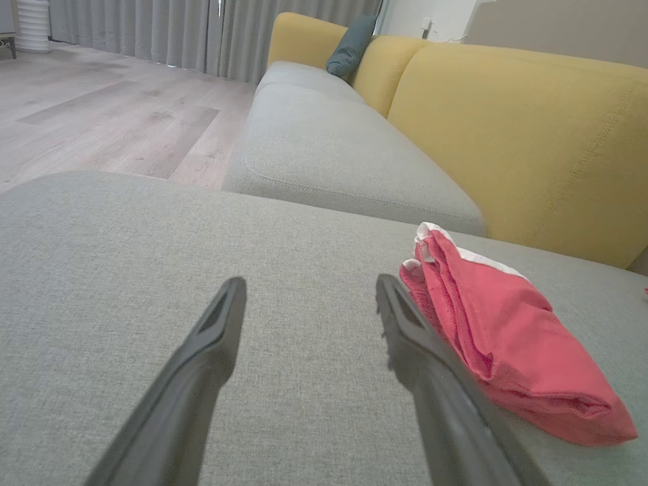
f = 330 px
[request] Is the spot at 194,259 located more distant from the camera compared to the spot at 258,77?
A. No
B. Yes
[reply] A
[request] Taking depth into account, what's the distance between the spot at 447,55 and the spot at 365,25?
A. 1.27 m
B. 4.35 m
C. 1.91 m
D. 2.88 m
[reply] A
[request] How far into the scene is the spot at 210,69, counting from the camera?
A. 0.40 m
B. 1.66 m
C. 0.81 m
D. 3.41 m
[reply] D
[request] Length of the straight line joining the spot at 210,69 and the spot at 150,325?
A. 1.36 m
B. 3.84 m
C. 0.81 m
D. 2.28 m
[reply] B
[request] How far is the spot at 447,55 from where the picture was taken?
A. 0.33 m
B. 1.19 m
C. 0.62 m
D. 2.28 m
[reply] B
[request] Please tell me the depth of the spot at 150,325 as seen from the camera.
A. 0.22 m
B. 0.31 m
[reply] A
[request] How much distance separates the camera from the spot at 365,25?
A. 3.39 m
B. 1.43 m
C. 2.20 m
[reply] C
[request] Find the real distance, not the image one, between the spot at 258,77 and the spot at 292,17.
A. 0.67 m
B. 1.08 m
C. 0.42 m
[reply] B
